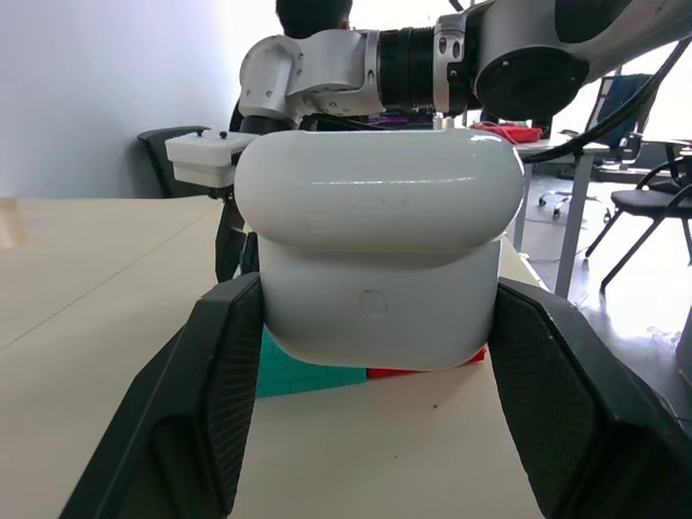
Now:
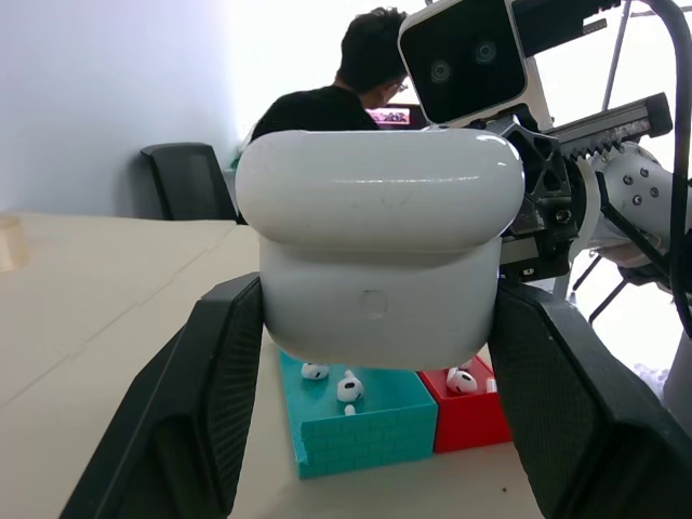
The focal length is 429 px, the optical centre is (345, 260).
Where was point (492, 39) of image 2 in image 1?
out of view
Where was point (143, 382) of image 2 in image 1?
on the gripper
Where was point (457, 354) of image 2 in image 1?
on the gripper
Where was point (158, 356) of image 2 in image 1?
on the gripper
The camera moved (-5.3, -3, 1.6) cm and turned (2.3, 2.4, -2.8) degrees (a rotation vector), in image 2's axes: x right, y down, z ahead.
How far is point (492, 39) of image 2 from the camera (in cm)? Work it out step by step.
In image 1: out of view, so can't triangulate
Depth by eye ~ 15.6 cm
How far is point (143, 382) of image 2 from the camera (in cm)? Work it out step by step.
In image 1: it moves with the camera, so can't triangulate
Depth by eye ~ 6.5 cm
